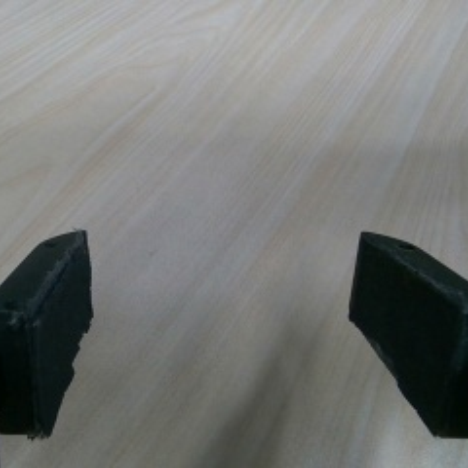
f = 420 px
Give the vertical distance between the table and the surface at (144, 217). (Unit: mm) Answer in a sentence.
Relative to the table, the height of the surface at (144, 217) is 0 millimetres.
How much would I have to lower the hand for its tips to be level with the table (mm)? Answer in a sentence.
To bring its tips level with the table, the hand must descend 40 millimetres.
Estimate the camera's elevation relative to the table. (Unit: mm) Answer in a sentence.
The lens's height over the table is 137 millimetres.
